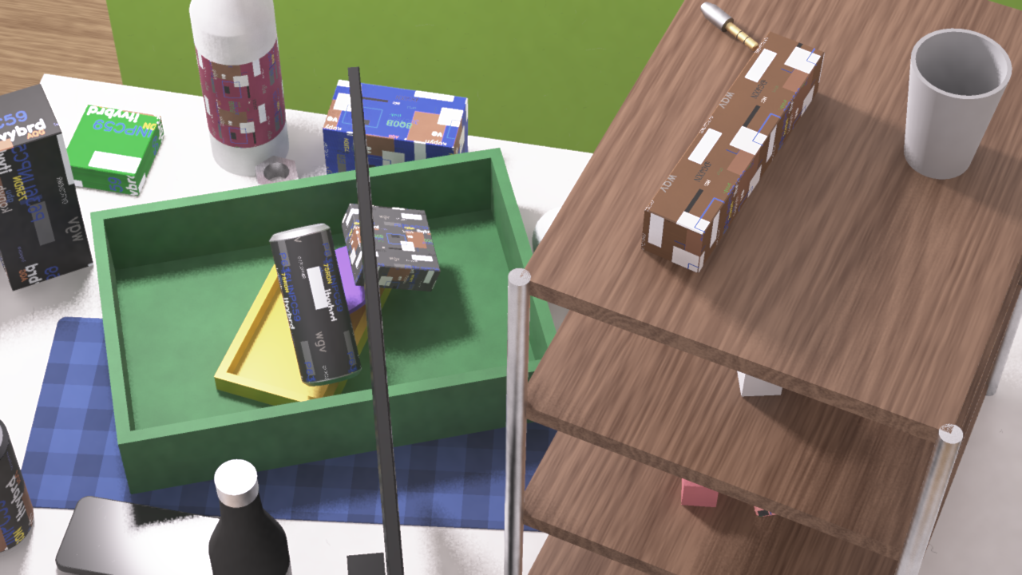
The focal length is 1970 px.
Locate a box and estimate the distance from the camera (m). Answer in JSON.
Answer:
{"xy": [114, 148], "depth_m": 1.898}

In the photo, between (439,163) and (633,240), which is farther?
(439,163)

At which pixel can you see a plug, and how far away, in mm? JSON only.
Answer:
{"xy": [726, 24], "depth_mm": 1421}

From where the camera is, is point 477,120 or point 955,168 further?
point 477,120

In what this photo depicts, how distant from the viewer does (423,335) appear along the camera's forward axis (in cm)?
179.0

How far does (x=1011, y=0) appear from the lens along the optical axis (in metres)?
1.947

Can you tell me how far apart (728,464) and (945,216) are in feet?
0.732

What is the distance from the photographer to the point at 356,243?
5.734ft

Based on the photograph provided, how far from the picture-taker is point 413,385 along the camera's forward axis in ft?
5.464

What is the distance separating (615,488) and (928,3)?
43.1 centimetres

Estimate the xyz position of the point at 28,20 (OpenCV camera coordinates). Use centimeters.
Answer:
(-81.8, -45.3, 334.6)

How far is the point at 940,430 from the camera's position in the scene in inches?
47.54

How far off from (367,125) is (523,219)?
173 millimetres

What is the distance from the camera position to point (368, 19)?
213.2 centimetres

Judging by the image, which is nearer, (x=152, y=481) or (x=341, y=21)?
(x=152, y=481)

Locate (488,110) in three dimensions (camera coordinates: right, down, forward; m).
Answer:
(-0.025, -0.198, 2.206)

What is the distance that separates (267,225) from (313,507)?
29.7 cm

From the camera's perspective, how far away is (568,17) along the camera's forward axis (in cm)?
207.6

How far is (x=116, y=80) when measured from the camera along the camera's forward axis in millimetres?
3259
